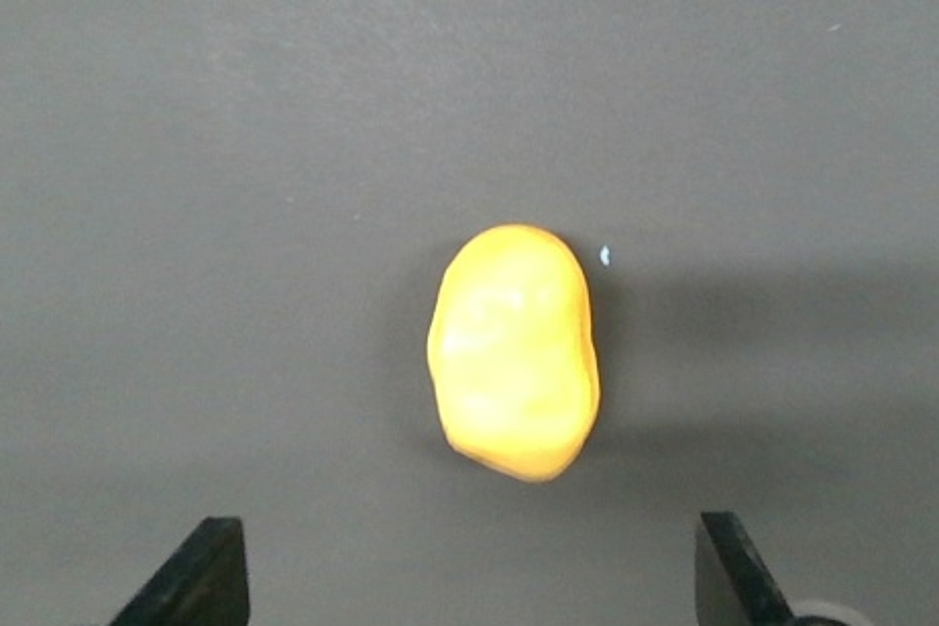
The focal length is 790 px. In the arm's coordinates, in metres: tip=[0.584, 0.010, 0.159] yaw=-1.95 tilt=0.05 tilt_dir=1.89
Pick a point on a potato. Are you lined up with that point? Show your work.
Potato: at (512, 351)
Going straight down, the gripper lands at: (505, 411)
Offset right in the picture: about 0.003 m
Offset up in the picture: about 0.020 m
Picture right, in the arm's axes = (cos(yaw), sin(yaw)) = (cos(-1.95), sin(-1.95)) = (-0.370, -0.929)
Picture up, in the arm's axes = (-sin(yaw), cos(yaw)) = (0.929, -0.370)
Move = offset right * picture right + offset up * picture up = 0.003 * (-0.370, -0.929) + 0.020 * (0.929, -0.370) = (0.017, -0.010) m
Target = tip + move = (0.584, 0.010) + (0.017, -0.010) = (0.601, 0.000) m
Length of the move = sqrt(0.017^2 + (-0.010)^2) = 0.01972 m
Lined up (within 0.02 m)? 0.01972 < 0.02, so yes
